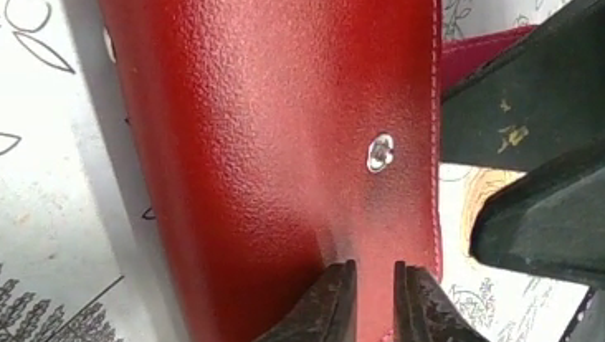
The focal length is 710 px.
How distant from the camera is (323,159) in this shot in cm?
13.6

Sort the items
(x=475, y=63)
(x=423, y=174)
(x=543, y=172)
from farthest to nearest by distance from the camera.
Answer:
1. (x=475, y=63)
2. (x=423, y=174)
3. (x=543, y=172)

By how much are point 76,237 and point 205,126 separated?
2.9 cm

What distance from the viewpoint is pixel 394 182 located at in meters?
0.155

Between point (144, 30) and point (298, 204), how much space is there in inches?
1.72

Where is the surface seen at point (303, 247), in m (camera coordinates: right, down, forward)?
(0.001, 0.015, 0.140)

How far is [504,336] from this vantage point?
0.267 meters

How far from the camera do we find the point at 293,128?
129mm

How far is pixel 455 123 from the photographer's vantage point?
0.182 meters

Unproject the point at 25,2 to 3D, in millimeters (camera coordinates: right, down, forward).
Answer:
(-40, -25, 111)

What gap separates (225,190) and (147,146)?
0.048ft

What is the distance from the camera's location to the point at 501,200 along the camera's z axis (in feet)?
0.440

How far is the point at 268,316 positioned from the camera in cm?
13.9

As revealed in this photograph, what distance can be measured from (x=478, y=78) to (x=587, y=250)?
5.9 cm

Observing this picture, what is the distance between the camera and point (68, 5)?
115 mm

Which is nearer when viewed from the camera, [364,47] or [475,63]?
[364,47]

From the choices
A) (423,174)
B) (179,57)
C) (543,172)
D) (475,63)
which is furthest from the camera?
(475,63)

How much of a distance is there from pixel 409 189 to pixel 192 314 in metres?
0.056

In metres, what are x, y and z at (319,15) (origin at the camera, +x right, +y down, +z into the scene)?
(0.003, -0.027, 0.126)

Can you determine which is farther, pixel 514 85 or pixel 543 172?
pixel 514 85

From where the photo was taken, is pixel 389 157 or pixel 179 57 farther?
pixel 389 157

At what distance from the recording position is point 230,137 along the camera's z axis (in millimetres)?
121
